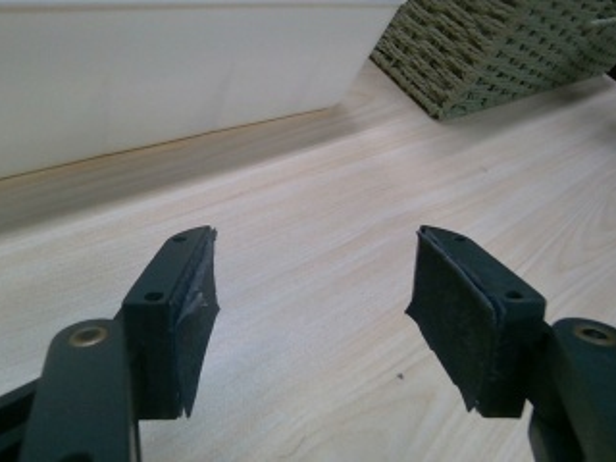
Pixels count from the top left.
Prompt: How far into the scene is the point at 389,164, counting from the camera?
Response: ~10.4in

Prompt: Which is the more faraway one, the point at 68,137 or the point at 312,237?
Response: the point at 312,237

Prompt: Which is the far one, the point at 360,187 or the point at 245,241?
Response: the point at 360,187

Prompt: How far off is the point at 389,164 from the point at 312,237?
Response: ~3.5in

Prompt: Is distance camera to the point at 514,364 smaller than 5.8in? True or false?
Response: true

